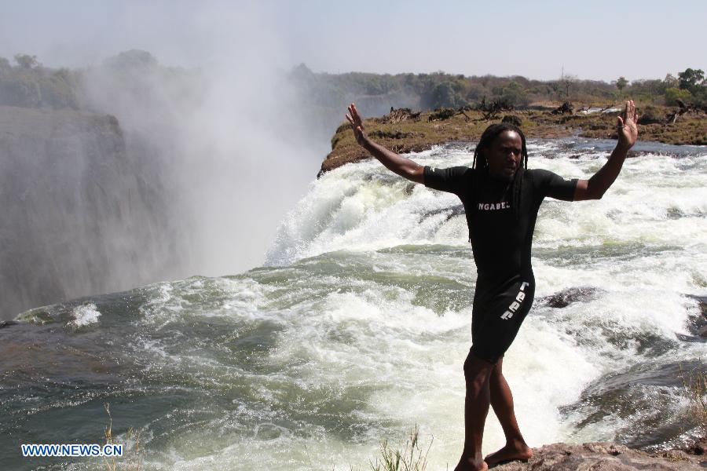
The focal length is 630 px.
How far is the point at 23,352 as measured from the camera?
701 centimetres

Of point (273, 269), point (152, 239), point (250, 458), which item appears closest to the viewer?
point (250, 458)

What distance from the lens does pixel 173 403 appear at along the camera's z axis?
17.9 feet

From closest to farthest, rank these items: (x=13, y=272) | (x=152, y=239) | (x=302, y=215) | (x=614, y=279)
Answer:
1. (x=614, y=279)
2. (x=302, y=215)
3. (x=13, y=272)
4. (x=152, y=239)

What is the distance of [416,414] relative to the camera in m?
4.79

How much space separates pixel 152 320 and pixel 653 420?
5964 mm

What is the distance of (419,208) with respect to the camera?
13562 mm

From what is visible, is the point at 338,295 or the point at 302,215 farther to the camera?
the point at 302,215

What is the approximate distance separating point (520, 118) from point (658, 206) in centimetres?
1587

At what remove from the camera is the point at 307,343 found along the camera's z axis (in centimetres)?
670

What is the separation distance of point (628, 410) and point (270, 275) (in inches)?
248

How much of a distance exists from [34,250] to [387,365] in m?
28.0

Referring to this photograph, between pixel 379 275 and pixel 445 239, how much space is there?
3046mm

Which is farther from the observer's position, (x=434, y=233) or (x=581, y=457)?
(x=434, y=233)

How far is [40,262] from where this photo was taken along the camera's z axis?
2902 cm

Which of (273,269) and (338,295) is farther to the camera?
(273,269)

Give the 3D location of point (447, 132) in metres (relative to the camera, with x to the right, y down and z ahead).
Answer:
(3.68, -4.05, 24.75)

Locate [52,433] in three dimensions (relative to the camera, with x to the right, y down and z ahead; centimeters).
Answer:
(-245, 161, 513)

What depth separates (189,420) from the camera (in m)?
5.12

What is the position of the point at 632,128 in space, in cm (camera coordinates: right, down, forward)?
(122, -47, 277)

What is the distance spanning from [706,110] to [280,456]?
27694 mm

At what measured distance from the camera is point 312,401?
17.4 ft

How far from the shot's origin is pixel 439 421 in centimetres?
466
